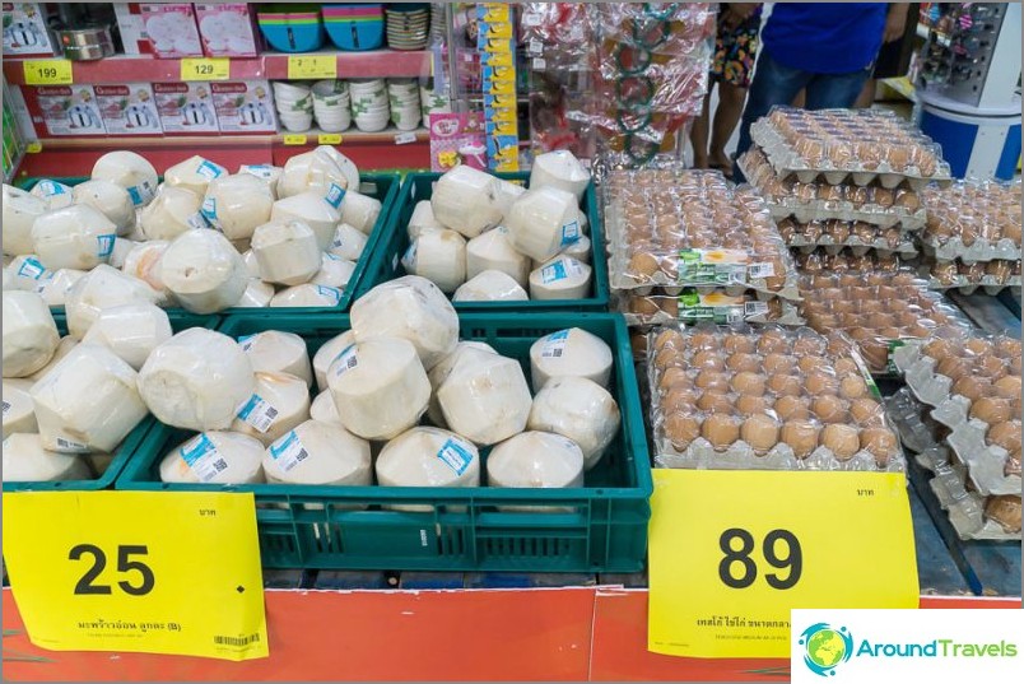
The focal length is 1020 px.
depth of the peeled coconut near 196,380 115 cm.
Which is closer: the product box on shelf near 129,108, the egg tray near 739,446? The egg tray.
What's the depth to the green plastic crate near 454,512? 112 cm.
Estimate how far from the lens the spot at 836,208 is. 162 cm.
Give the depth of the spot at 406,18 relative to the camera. 269 cm.
